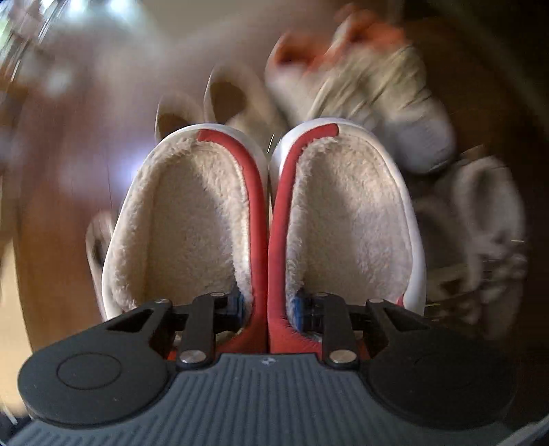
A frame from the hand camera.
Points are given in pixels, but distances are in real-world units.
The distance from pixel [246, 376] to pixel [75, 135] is 34.8 inches.
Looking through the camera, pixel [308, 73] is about 12.1 inches away.
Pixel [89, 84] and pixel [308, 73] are 32.7 inches apart.
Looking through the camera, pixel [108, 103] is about 22.3 inches away.
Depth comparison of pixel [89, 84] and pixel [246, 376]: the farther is pixel [89, 84].
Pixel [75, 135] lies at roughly 23.6 inches from the camera.
